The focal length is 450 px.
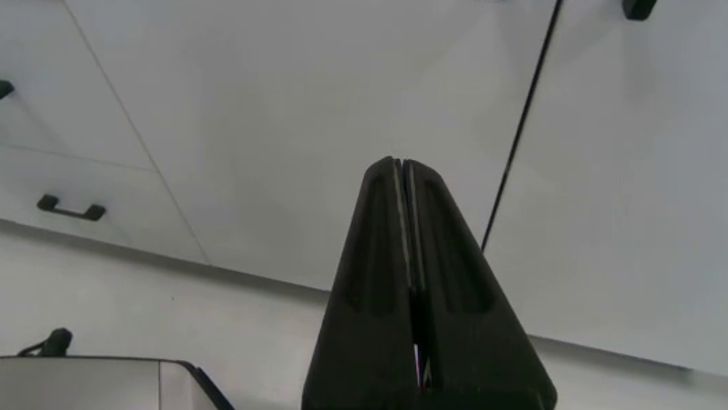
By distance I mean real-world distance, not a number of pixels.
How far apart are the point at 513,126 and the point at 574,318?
1.170ft

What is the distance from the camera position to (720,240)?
0.433m

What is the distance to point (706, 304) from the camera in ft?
1.689

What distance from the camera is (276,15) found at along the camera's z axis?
34.1 centimetres

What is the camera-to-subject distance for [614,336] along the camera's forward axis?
62.3 centimetres

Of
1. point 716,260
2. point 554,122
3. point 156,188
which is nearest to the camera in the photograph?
point 554,122

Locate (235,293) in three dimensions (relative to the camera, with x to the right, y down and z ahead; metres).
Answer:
(-0.226, 0.155, 0.800)

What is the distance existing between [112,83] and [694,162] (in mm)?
537

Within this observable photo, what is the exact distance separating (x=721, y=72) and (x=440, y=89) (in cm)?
19.5

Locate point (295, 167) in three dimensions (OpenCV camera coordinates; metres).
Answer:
(-0.073, -0.040, 0.483)

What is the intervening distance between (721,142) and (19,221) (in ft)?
3.192

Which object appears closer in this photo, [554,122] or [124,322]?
[554,122]

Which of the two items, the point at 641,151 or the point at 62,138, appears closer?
the point at 641,151

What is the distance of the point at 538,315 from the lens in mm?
630

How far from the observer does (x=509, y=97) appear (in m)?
0.359

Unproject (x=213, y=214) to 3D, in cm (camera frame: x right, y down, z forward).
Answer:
(-19.9, 1.3, 59.8)

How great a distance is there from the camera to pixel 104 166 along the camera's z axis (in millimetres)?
567

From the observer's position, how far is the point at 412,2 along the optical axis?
0.311 m

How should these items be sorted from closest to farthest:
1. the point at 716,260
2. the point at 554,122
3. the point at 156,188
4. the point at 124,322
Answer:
1. the point at 554,122
2. the point at 716,260
3. the point at 156,188
4. the point at 124,322

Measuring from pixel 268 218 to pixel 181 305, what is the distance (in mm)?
329

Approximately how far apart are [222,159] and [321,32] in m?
0.215

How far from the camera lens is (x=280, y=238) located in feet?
1.990

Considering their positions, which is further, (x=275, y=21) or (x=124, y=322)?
(x=124, y=322)
